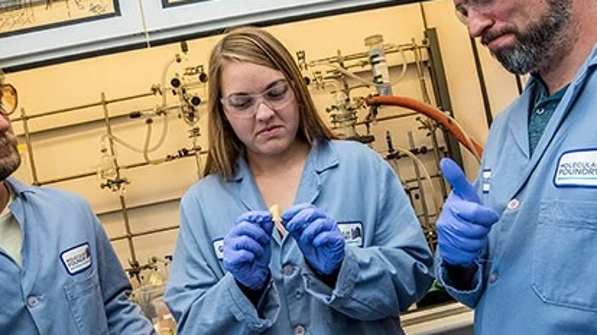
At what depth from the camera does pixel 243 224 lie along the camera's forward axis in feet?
3.55

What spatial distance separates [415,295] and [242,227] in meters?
0.44

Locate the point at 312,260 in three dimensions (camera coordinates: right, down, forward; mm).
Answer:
(30, 206, 1115)

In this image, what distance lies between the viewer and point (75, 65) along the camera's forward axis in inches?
126

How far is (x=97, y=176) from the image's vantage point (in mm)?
3171

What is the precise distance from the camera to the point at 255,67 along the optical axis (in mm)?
1246

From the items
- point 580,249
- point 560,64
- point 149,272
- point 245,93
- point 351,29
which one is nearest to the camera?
point 580,249

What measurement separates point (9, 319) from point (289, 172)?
2.43 feet

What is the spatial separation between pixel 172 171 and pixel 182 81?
1033 millimetres

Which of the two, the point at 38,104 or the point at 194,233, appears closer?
the point at 194,233

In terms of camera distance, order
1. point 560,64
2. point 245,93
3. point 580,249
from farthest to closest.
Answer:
1. point 245,93
2. point 560,64
3. point 580,249

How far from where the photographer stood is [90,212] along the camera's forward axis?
1380 millimetres

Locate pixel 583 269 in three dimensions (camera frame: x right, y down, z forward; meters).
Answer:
(0.47, 0.17, 0.87)

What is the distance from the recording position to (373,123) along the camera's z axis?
3.43m

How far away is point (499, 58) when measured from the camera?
1084 mm

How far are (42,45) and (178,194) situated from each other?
175 cm

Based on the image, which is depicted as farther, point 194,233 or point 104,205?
point 104,205

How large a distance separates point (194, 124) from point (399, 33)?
5.32 feet

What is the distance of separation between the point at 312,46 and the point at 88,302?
2.60 m

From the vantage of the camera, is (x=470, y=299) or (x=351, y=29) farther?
(x=351, y=29)

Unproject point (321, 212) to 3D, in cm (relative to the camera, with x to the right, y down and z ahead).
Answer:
(5, 10, 109)

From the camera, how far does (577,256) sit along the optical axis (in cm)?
87

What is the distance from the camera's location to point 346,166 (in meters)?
1.29
